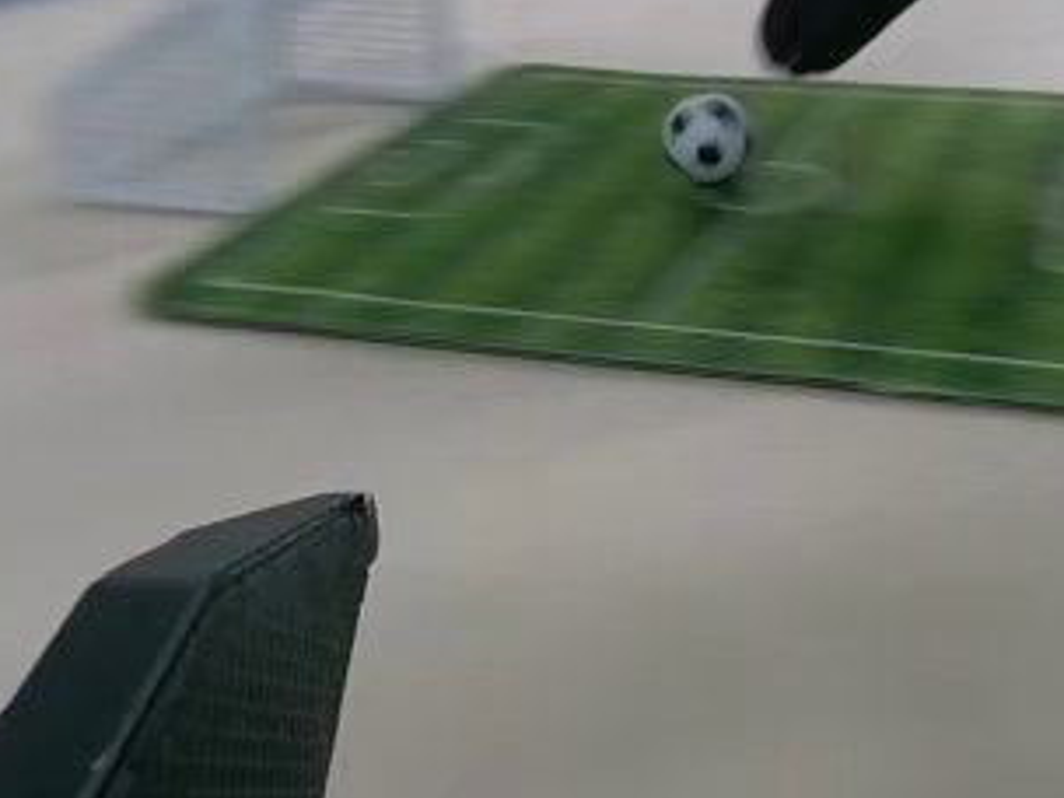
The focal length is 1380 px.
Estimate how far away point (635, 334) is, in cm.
27.8
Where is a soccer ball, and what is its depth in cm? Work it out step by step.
Pixel: (712, 131)
Edges: (708, 96), (708, 187)
Apparent size = 187 - 96 = 91 px
Actual size ≈ 2.2 cm
Distance = focal length × actual size / apparent size = 1380 × 2.2 / 91 = 33.4 cm
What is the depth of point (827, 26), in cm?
33.5
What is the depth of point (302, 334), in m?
0.289
